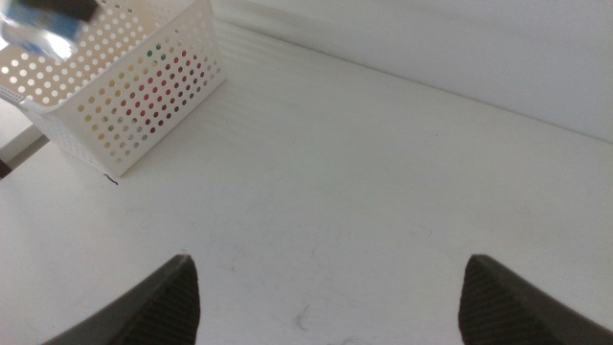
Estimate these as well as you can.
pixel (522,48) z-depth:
49.7 centimeters
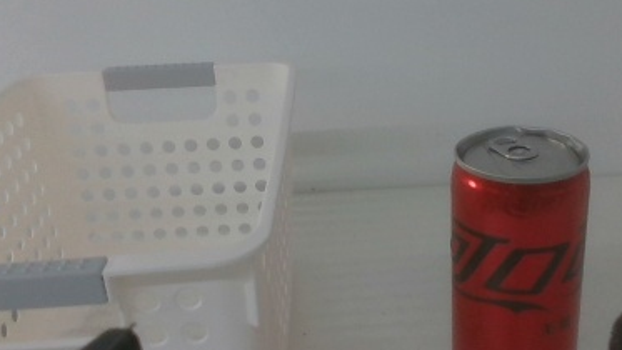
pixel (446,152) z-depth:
62.9 centimeters
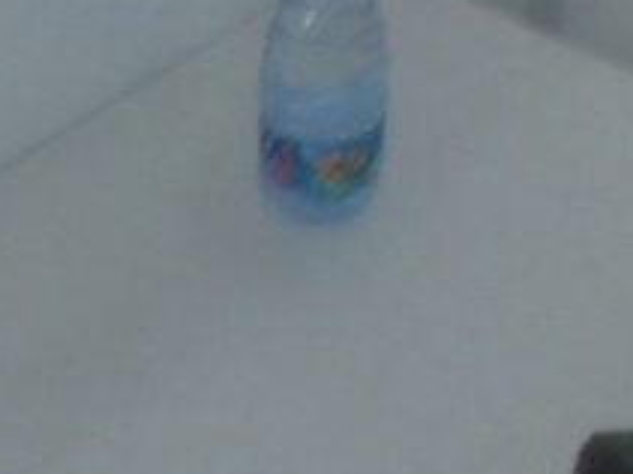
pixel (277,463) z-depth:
60.7 centimeters
